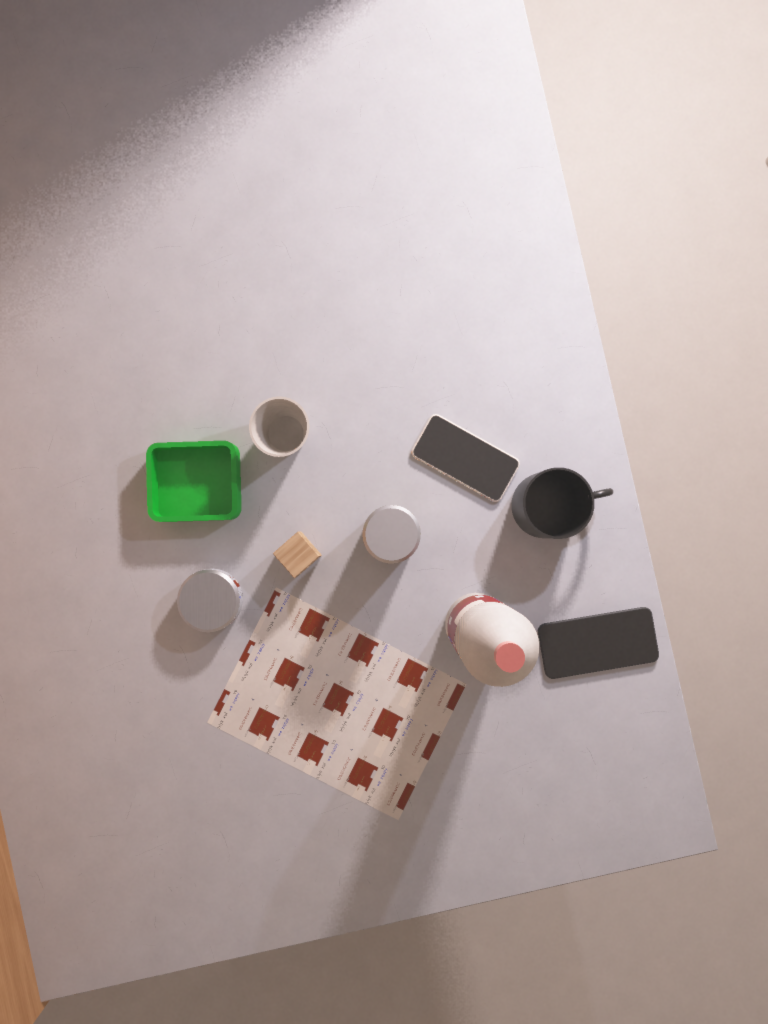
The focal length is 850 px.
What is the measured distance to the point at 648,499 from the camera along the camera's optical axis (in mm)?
1817

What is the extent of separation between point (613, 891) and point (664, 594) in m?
0.640

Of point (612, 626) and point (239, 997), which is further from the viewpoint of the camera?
point (239, 997)

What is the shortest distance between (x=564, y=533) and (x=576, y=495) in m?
0.064

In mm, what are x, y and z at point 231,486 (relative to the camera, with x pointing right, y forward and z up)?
(-212, 1176, 35)

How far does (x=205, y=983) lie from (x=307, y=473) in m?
1.249

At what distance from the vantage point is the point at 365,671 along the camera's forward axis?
3.848ft

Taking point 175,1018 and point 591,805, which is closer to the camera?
point 591,805

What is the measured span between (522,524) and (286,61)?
0.731 metres

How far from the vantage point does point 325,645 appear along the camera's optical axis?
3.851 feet

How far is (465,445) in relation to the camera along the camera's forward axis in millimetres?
1172

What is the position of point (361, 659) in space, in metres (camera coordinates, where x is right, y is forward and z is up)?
(-0.031, 1.173, -0.205)

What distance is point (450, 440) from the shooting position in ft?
3.846

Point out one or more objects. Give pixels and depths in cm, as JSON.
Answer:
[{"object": "tray", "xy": [193, 481], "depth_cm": 117.6}, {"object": "can", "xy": [209, 600], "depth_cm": 114.0}]

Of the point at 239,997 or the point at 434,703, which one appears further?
the point at 239,997

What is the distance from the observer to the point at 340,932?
3.821 feet

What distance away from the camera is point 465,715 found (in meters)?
1.172

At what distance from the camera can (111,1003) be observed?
1.791 metres
